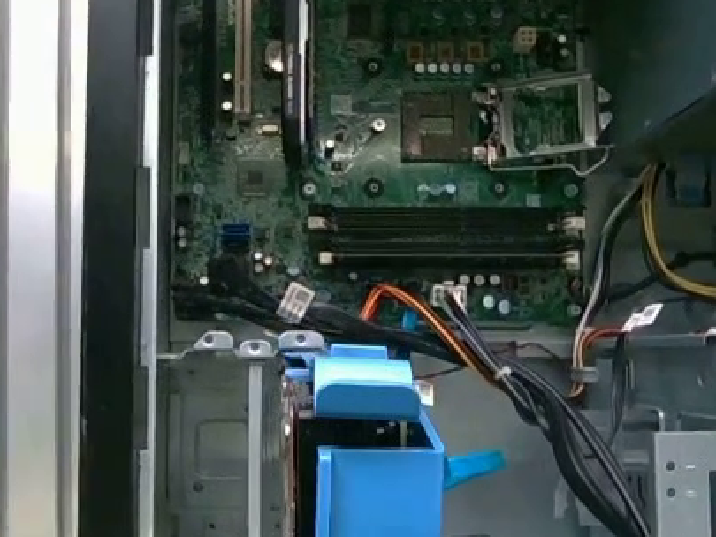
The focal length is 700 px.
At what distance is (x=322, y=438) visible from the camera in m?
0.115

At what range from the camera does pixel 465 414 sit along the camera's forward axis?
43.4cm

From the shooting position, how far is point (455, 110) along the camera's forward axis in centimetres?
43.4

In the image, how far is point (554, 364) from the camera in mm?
429

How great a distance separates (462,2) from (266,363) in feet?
0.922

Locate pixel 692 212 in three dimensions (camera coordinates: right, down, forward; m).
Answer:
(0.204, -0.034, 0.451)

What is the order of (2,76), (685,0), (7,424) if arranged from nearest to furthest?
(685,0)
(7,424)
(2,76)

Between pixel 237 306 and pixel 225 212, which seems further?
pixel 225 212

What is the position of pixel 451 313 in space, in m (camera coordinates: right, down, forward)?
(0.050, 0.025, 0.383)

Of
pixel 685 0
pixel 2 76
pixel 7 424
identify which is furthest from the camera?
pixel 2 76

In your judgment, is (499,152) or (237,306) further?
(499,152)

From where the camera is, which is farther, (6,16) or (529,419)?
(6,16)

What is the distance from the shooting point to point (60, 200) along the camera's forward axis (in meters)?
0.432

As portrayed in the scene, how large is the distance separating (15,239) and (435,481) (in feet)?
1.291

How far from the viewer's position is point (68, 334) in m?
0.422

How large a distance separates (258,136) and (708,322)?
27.2cm

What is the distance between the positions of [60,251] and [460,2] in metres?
0.292

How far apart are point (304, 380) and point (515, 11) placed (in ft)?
1.229

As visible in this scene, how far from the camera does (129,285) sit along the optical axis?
0.255m

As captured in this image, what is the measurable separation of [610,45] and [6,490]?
0.445m

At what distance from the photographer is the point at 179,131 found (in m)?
0.422

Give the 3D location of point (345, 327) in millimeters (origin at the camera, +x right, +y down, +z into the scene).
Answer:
(-7, 30, 351)

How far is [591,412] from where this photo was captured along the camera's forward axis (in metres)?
0.380
